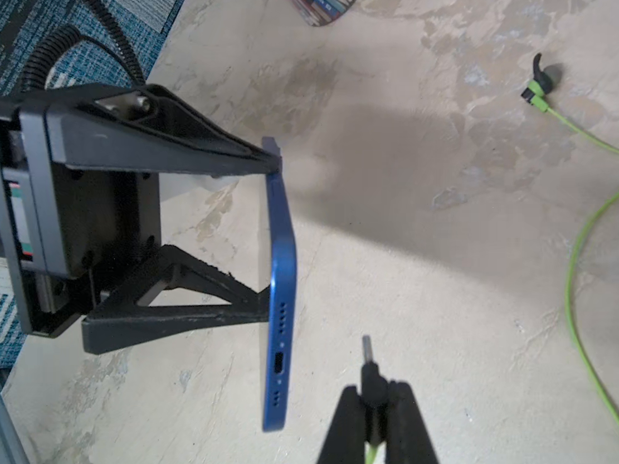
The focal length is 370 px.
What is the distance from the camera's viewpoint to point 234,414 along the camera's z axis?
1.073 feet

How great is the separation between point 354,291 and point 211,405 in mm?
160

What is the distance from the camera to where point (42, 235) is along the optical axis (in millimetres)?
180

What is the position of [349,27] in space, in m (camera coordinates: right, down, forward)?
(0.041, -0.194, 0.365)

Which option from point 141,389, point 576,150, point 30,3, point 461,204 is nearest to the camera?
point 576,150

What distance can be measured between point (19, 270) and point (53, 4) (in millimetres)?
610

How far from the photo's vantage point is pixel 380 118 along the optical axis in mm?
307

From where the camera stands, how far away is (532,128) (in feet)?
0.719

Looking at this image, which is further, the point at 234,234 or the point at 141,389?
the point at 141,389

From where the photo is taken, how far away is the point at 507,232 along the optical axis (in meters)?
0.216

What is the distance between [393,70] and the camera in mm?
311

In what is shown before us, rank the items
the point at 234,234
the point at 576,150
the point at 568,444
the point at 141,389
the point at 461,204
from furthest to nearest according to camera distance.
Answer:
the point at 141,389 > the point at 234,234 > the point at 461,204 > the point at 576,150 > the point at 568,444

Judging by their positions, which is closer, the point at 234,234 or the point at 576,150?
the point at 576,150

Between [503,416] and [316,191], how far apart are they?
0.211 metres

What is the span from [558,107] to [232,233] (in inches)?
11.98

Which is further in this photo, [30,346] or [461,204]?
[30,346]

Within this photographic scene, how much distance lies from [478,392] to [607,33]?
0.222 metres

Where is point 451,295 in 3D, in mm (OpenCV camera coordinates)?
(91, 37, 230)

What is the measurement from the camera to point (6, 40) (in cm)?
60.7

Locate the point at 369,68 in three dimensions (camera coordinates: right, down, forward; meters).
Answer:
(0.056, -0.140, 0.330)

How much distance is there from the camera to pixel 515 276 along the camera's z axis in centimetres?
20.7

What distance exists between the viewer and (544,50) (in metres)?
0.225

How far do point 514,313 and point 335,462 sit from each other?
171mm
